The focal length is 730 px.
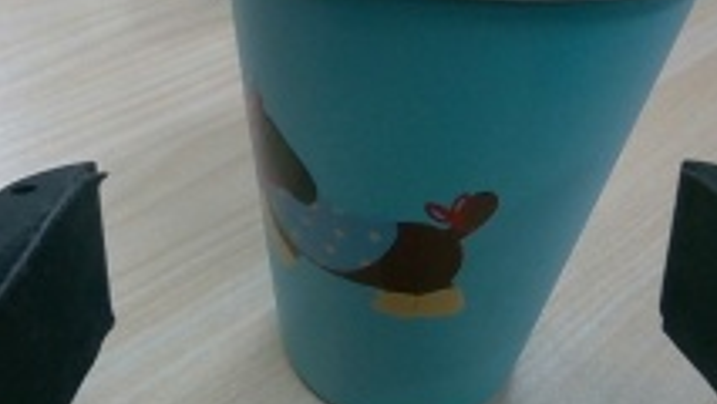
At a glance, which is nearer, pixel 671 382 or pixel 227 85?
pixel 671 382

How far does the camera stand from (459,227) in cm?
12.1

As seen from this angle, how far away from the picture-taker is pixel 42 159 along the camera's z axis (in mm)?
234

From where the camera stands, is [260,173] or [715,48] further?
[715,48]

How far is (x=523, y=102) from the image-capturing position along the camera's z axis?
103 millimetres

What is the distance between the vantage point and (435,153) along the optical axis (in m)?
0.11

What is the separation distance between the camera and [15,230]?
7.8 cm

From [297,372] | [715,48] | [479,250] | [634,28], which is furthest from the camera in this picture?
[715,48]

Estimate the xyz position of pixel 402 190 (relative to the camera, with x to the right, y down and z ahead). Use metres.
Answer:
(0.007, -0.002, 0.116)

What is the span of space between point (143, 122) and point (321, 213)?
0.15 metres

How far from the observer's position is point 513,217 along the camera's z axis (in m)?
0.12

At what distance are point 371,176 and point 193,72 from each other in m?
0.18

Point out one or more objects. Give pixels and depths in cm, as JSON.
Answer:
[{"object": "teal tapered metal cup", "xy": [459, 102], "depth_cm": 10.3}]

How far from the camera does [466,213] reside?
0.12 meters

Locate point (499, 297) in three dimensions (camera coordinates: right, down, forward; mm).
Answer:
(26, 18, 139)

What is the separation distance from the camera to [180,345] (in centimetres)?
18.3

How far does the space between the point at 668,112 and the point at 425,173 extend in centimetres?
20.3

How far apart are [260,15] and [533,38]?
4.1cm
